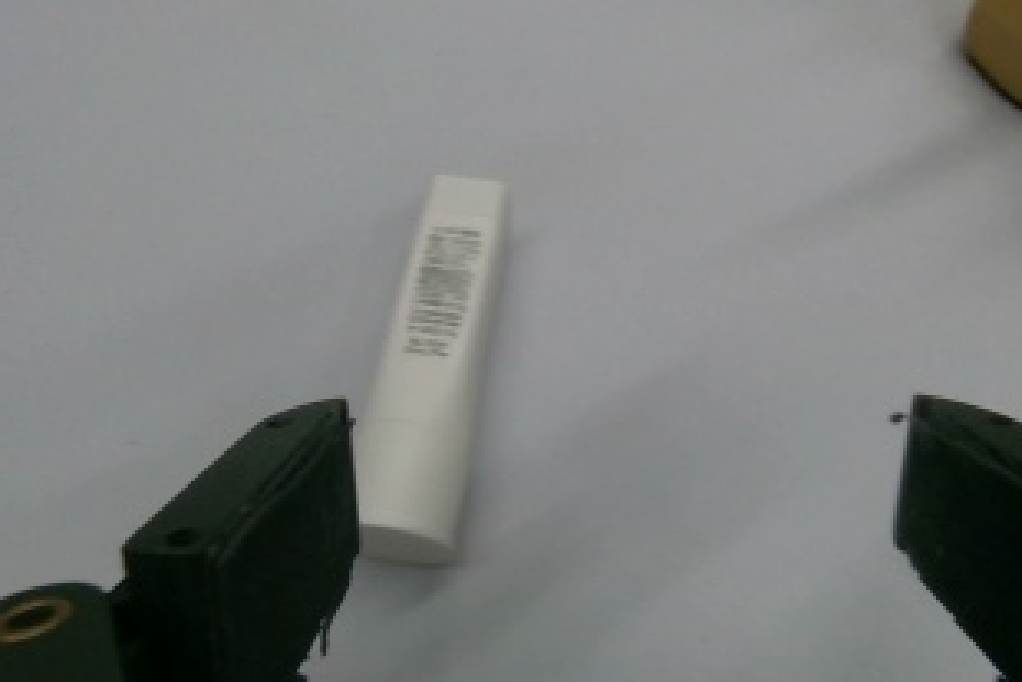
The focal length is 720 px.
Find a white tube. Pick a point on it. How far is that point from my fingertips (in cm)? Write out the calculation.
Where the fingertips would meet: pixel (615, 443), depth ≈ 11.4 cm
White tube: pixel (417, 426), depth ≈ 13.9 cm
Ahead = object depth - fingertip depth = 13.9 - 11.4 = 2.5 cm
Right of the fingertips ≈ -3.6 cm
Down from the fingertips ≈ -0.2 cm
Straight-line distance = √(ahead² + right² + down²) = √(2.5² + (-3.6)² + (-0.2)²) = 4.4 cm
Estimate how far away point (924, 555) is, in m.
0.090
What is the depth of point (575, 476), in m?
0.159
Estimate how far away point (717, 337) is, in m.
0.177
